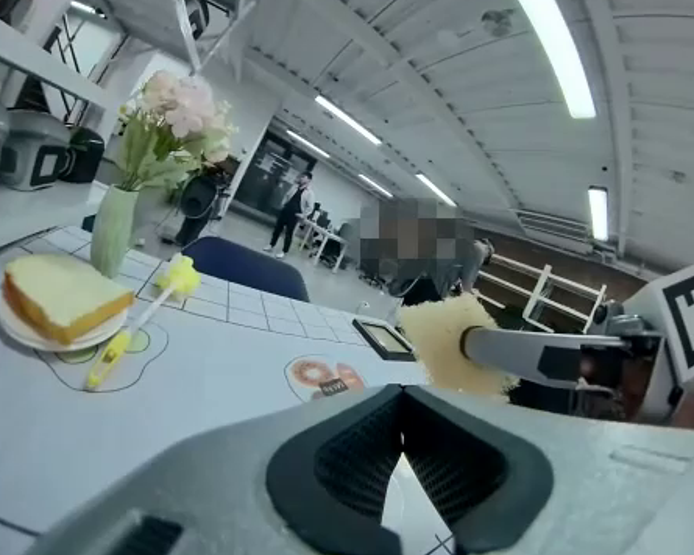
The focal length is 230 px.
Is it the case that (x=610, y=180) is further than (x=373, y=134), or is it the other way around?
(x=373, y=134)

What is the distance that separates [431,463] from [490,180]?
3940 millimetres

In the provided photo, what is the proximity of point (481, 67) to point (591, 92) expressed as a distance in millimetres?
1112

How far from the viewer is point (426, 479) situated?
0.266ft

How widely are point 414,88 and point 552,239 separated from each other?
3426mm

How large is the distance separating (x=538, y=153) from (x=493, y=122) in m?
0.70

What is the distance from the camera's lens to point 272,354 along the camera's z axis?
337 millimetres

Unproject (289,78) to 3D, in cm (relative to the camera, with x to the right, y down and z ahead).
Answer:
(-106.6, -310.6, 311.0)

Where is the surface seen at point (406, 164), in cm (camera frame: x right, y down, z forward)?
(110.1, -224.8, 425.0)

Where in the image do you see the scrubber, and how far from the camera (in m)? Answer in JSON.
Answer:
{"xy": [446, 342], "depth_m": 0.153}

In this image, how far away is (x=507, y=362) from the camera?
0.12m

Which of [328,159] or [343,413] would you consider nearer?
[343,413]

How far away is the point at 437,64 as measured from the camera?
1.76m

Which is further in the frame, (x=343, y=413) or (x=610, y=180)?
(x=610, y=180)

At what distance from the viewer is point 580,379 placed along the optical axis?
0.09 meters

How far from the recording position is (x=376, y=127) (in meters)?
3.65

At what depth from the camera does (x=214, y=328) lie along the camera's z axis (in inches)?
12.98

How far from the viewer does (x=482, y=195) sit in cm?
382.1
